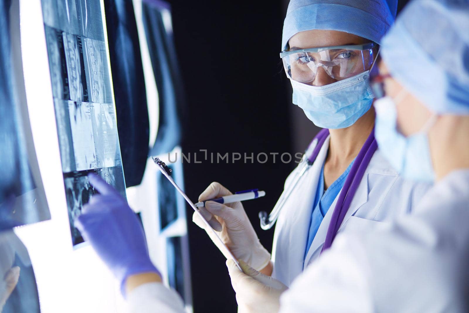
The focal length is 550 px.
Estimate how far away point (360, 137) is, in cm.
107.0
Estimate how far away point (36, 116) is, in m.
0.793
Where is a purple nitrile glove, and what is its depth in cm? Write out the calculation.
Pixel: (114, 232)
Edge pixels: (88, 176), (135, 273)
Size in the image = sqrt((135 - 88)^2 + (273 - 176)^2) = 108 px
True size: about 15.3 cm
Distance = focal length * true size / size in the image = 550 * 15.3 / 108 = 77.9 cm
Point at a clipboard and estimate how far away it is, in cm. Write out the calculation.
Pixel: (207, 226)
Edge pixels: (153, 157), (241, 270)
Size in the image = sqrt((241 - 153)^2 + (270 - 157)^2) = 143 px
True size: about 23.8 cm
Distance = focal length * true size / size in the image = 550 * 23.8 / 143 = 91.5 cm
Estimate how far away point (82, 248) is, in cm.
87.1
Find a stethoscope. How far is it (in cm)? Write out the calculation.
Pixel: (344, 193)
Edge pixels: (264, 229), (375, 142)
Size in the image = sqrt((375 - 264)^2 + (229 - 142)^2) = 141 px
True size: about 25.3 cm
Distance = focal length * true size / size in the image = 550 * 25.3 / 141 = 98.7 cm
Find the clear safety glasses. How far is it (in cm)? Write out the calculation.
Pixel: (329, 61)
Edge pixels: (283, 65), (375, 56)
Size in the image = sqrt((375 - 283)^2 + (65 - 56)^2) = 92 px
True size: about 16.7 cm
Distance = focal length * true size / size in the image = 550 * 16.7 / 92 = 99.8 cm
